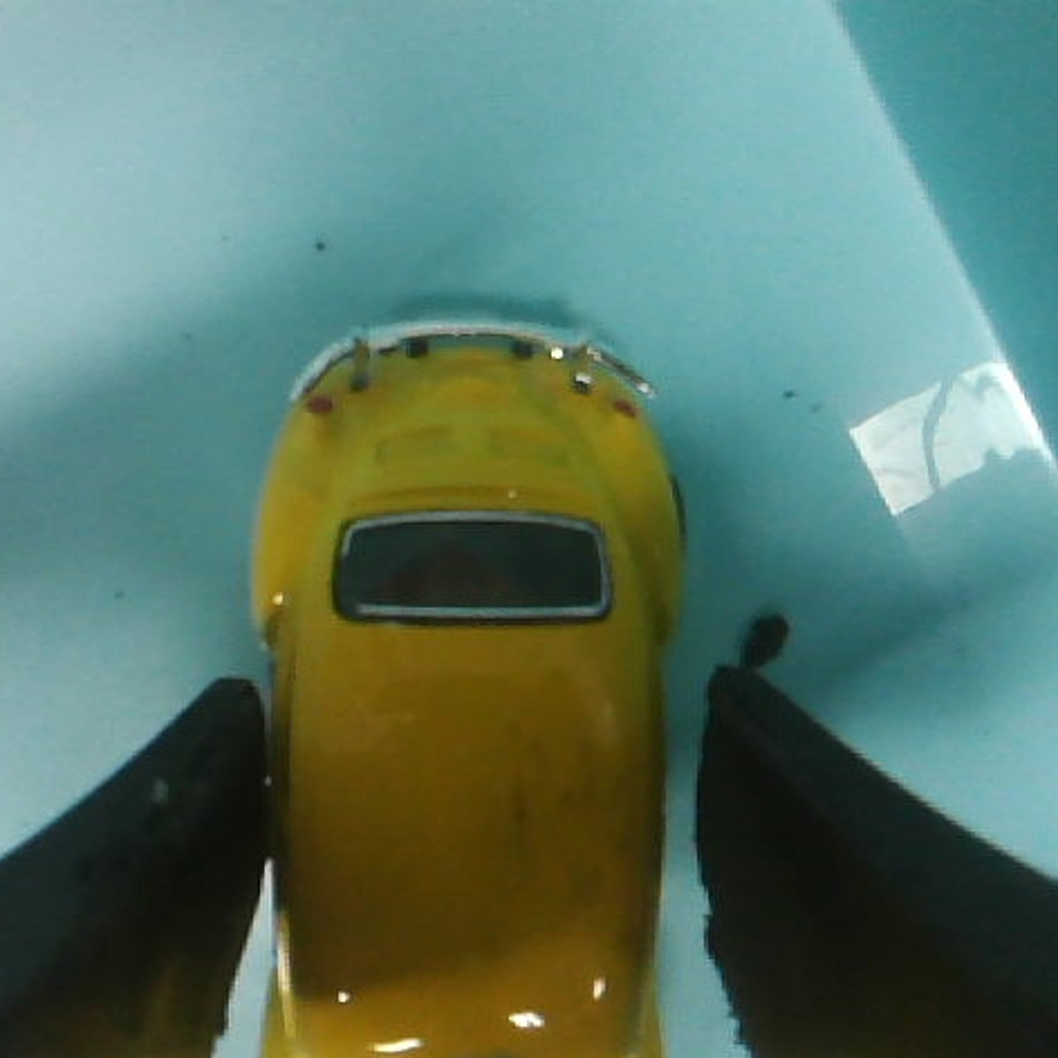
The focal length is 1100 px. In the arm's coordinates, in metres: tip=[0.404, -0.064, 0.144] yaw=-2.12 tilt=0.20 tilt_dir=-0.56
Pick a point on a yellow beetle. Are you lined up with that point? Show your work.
Yellow beetle: at (467, 738)
Where the gripper would land: (470, 807)
Error right in the image ≈ -0.001 m
Error up in the image ≈ 0.013 m
Image right, in the arm's axes = (cos(yaw), sin(yaw)) = (cos(-2.12), sin(-2.12)) = (-0.522, -0.853)
Image up, in the arm's axes = (-sin(yaw), cos(yaw)) = (0.853, -0.522)
Move = error right * image right + error up * image up = -0.001 * (-0.522, -0.853) + 0.013 * (0.853, -0.522) = (0.012, -0.006) m
Target = tip + move = (0.404, -0.064) + (0.012, -0.006) = (0.416, -0.070) m
Length of the move = sqrt(0.012^2 + (-0.006)^2) = 0.013 m
Lined up (within 0.02 m)? 0.013 < 0.02, so yes
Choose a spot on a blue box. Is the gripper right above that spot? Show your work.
Blue box: at (23, 267)
Where the gripper would land: (470, 807)
Error right in the image ≈ -0.053 m
Error up in the image ≈ 0.054 m
Image right, in the arm's axes = (cos(yaw), sin(yaw)) = (cos(-2.12), sin(-2.12)) = (-0.522, -0.853)
Image up, in the arm's axes = (-sin(yaw), cos(yaw)) = (0.853, -0.522)
Move = error right * image right + error up * image up = -0.053 * (-0.522, -0.853) + 0.054 * (0.853, -0.522) = (0.074, 0.017) m
Target = tip + move = (0.404, -0.064) + (0.074, 0.017) = (0.478, -0.047) m
Length of the move = sqrt(0.074^2 + 0.017^2) = 0.076 m
Lined up (within 0.02 m)? 0.076 >= 0.02, so no
